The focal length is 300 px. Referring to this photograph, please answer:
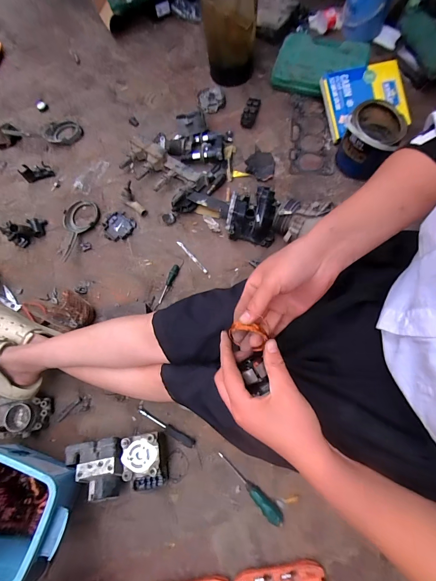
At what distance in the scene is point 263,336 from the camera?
1.071 feet

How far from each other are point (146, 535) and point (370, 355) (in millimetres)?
656

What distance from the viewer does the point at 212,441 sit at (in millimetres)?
733

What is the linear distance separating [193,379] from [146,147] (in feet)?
2.467

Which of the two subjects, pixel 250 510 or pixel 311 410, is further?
pixel 250 510

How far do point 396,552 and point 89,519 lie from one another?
0.679 meters

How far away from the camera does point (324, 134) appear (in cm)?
99.7

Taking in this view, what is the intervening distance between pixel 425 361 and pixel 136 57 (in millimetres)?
1321

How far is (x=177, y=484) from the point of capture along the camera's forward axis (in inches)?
27.38

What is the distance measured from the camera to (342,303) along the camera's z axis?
0.419 metres

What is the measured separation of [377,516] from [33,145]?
1.258 meters

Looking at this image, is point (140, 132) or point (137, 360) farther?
point (140, 132)

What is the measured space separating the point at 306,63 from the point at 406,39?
0.358m

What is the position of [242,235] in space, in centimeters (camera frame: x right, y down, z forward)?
(7.1, -16.2, 86.6)

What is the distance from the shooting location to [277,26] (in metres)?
1.105

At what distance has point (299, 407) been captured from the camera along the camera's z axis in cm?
28.9

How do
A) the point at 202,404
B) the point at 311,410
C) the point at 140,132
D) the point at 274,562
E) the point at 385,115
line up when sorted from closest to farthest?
the point at 311,410 → the point at 202,404 → the point at 274,562 → the point at 385,115 → the point at 140,132

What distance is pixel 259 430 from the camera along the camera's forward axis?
0.925 ft

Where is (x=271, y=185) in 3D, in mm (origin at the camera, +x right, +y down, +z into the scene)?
(169, -335, 944)

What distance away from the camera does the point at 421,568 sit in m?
0.251

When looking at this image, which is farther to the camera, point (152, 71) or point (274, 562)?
point (152, 71)

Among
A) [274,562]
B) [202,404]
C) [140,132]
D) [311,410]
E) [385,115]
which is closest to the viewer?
[311,410]

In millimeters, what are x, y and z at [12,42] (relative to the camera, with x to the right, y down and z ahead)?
(-791, -952, 1137)
